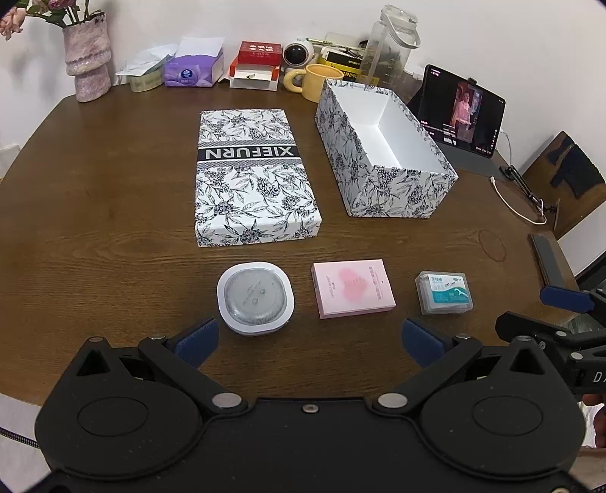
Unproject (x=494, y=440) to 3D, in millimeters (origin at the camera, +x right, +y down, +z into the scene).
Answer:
(37, 39, 39)

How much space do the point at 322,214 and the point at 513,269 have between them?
1.296ft

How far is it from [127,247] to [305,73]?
0.55 meters

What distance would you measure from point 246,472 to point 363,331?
0.31m

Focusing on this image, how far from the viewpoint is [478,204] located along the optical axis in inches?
21.26

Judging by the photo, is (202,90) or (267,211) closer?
(267,211)

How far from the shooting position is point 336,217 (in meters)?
0.42

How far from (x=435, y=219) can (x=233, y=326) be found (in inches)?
15.19

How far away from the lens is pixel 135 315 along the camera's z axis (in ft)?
0.92

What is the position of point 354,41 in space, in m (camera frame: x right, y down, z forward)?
(0.117, -0.581, 0.628)

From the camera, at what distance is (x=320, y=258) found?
37.6cm

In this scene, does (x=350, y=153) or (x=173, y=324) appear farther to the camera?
(x=350, y=153)

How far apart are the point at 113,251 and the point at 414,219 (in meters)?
0.47

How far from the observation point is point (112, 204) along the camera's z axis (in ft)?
1.16

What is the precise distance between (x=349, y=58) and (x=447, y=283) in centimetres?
60.5

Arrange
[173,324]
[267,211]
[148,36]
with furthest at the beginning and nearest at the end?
[148,36], [267,211], [173,324]

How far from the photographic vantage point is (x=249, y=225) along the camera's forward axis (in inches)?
13.34

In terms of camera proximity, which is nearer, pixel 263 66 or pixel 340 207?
pixel 340 207

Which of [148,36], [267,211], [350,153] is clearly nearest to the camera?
[267,211]

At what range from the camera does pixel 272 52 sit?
562 mm

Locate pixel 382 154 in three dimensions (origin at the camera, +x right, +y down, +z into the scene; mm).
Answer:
(144, -196, 544)

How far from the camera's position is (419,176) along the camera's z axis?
1.225 feet

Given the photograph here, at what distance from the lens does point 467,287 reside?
371 millimetres
